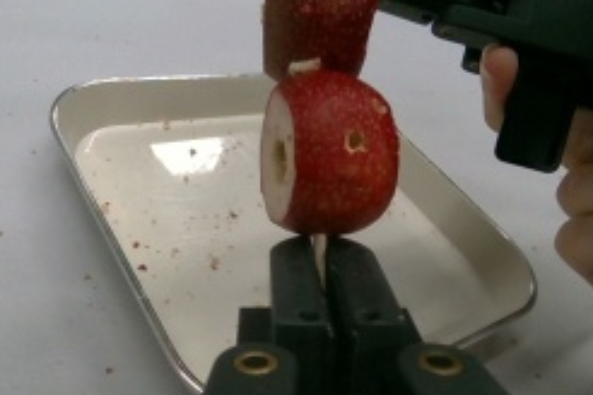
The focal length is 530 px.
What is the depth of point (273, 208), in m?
0.10
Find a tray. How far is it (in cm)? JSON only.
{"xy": [157, 136], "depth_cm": 21.4}
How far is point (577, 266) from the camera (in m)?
0.14
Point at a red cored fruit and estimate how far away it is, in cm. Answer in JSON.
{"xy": [329, 148], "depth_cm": 9.0}
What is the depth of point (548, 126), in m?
0.14
